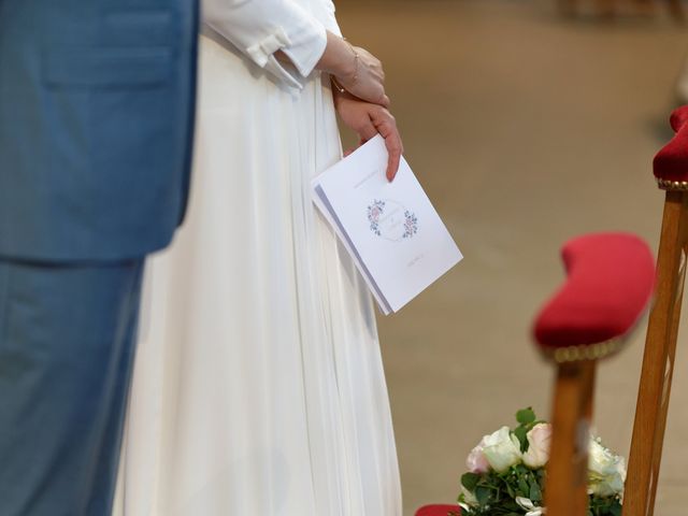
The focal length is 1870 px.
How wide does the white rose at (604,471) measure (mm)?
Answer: 50mm
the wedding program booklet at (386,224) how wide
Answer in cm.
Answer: 12.3cm
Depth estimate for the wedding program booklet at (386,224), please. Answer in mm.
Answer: 2422mm
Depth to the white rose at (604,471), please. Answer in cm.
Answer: 249.3cm
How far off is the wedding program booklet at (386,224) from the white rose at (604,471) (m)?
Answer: 0.445m
